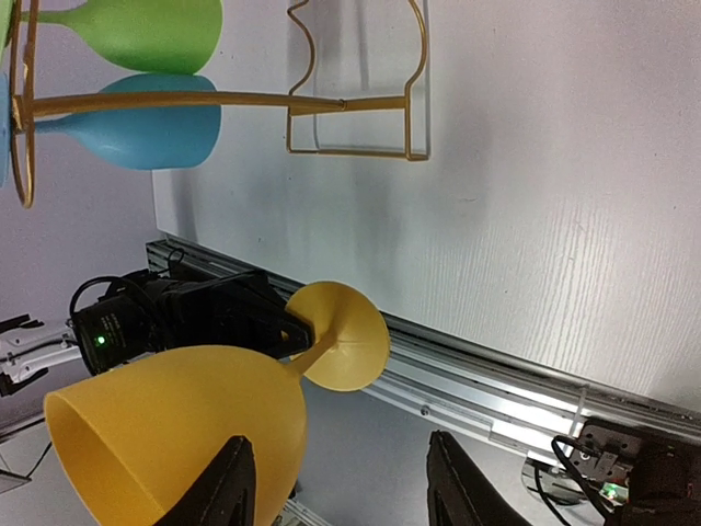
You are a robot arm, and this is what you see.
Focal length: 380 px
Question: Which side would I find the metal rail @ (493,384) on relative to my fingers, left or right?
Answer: right

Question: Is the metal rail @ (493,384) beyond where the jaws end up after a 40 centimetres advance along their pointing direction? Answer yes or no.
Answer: no

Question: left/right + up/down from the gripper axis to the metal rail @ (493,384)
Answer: 16.1 centimetres to the right / 18.6 centimetres down

